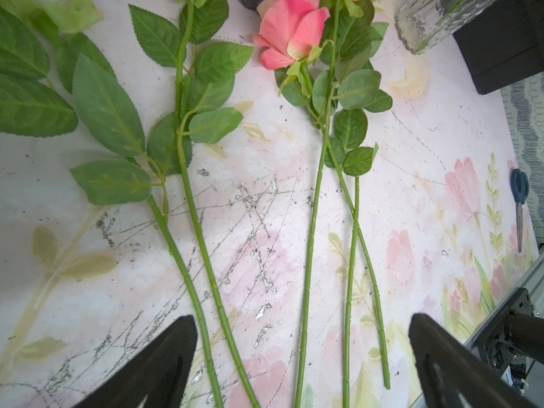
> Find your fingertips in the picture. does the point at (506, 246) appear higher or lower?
higher
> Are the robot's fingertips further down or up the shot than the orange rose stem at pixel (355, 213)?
down
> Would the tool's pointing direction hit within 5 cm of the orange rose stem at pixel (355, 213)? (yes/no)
no
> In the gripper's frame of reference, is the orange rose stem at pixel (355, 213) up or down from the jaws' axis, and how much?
down by 4.7 cm
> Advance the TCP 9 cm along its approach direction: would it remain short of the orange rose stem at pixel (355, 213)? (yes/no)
yes
